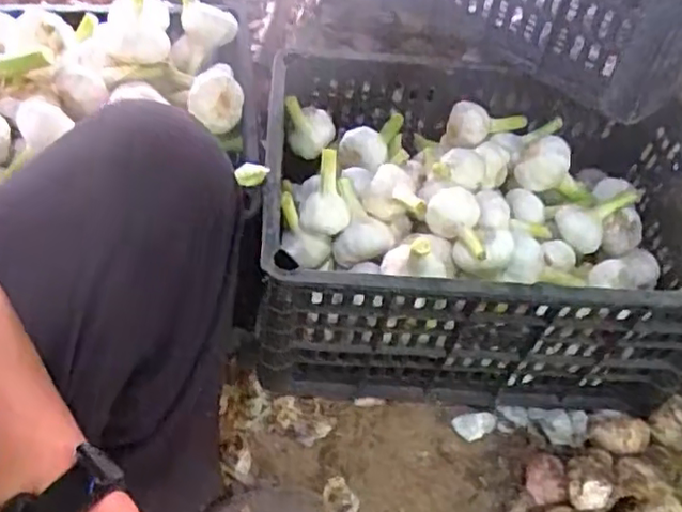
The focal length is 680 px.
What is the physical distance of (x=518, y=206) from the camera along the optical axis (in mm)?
725

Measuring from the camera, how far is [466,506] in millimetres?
680

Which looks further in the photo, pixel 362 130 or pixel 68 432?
pixel 362 130

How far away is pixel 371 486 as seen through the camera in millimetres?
676

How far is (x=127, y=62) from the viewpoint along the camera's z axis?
0.676 meters

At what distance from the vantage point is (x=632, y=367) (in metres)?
0.677

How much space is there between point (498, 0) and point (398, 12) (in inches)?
7.06

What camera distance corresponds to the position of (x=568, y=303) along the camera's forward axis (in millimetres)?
581

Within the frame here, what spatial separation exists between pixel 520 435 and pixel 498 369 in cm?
9.0

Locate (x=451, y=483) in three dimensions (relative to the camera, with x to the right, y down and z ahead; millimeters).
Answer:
(107, 224, 695)

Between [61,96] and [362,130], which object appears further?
[362,130]

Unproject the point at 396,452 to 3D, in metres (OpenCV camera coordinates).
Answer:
(0.054, 0.197, 0.701)

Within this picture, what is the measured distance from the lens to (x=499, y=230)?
65.6 centimetres

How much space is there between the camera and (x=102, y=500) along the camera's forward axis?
31.6 centimetres

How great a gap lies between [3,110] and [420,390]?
0.495m

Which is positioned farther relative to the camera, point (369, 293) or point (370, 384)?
point (370, 384)

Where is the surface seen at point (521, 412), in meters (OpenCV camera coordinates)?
(0.188, 0.164, 0.747)

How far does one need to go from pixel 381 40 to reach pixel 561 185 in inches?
12.24

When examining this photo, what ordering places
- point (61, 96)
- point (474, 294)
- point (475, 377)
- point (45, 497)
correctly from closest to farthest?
point (45, 497), point (474, 294), point (61, 96), point (475, 377)

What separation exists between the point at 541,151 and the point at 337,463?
37.8cm

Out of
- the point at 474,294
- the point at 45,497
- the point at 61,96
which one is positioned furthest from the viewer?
the point at 61,96

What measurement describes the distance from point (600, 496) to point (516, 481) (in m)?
0.090

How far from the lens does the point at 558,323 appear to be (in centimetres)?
62.5
